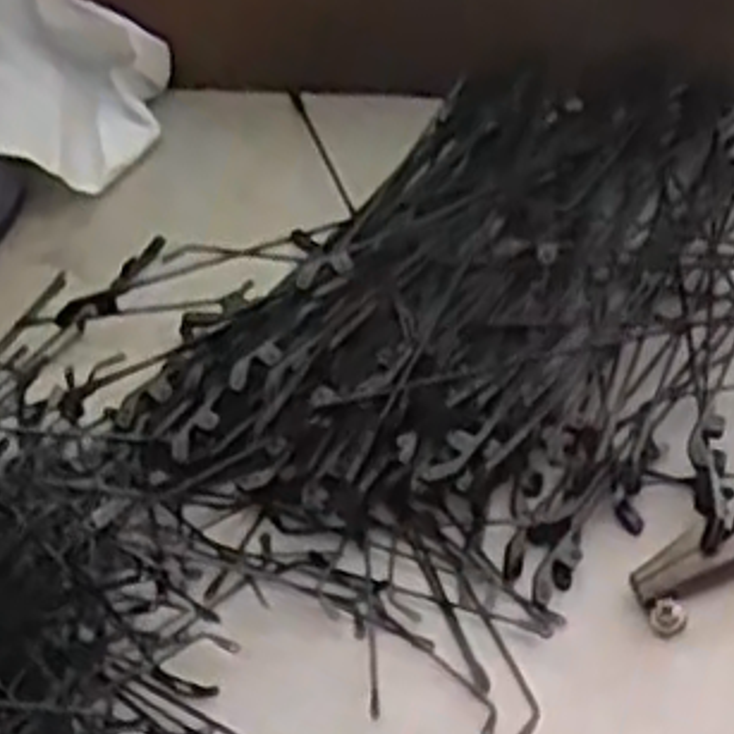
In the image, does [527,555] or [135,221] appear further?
[135,221]

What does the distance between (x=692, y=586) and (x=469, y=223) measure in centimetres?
16.3

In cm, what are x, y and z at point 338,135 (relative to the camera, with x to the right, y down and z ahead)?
(-1.1, -9.5, 56.6)

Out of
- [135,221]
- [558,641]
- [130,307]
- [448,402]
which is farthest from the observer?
[135,221]

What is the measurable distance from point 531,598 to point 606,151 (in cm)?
19.2

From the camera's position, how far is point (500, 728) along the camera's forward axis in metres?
0.363

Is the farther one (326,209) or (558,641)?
(326,209)

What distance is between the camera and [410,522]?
41.6cm

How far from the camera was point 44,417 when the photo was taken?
18.14 inches

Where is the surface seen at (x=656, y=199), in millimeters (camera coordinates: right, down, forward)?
(106, -61, 495)

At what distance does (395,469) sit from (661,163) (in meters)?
0.171

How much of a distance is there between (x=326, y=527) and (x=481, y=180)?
0.487ft

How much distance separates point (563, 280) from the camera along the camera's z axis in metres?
0.469

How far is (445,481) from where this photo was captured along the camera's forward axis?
403 mm

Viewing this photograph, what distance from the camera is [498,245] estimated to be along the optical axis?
1.542 feet

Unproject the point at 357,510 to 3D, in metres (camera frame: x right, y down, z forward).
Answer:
(-0.003, 0.044, 0.414)

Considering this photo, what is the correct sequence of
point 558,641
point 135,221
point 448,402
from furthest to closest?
1. point 135,221
2. point 448,402
3. point 558,641

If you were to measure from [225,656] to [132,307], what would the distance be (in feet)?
0.529

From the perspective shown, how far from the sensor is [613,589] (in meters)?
0.388

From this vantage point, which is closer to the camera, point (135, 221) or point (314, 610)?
point (314, 610)

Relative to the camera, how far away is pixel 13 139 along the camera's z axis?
0.555 meters

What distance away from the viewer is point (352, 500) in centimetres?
41.3

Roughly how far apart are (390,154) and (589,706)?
27.4 cm
